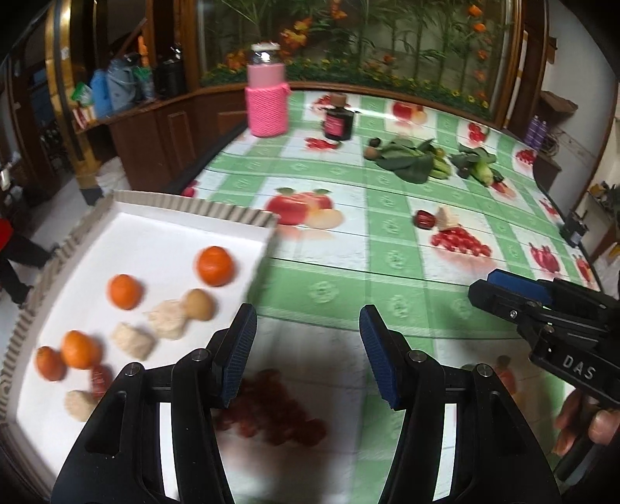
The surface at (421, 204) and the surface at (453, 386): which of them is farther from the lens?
The surface at (421, 204)
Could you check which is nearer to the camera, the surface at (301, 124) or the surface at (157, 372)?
The surface at (157, 372)
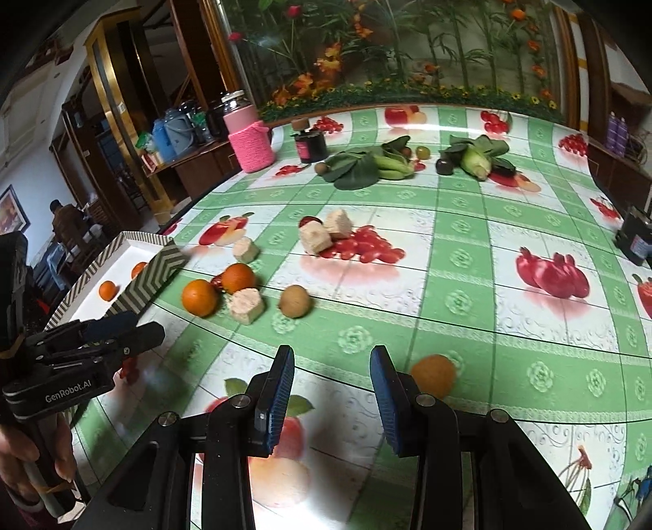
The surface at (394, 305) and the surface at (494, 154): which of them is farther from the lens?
The surface at (494, 154)
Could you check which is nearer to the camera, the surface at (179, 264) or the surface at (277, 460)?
The surface at (277, 460)
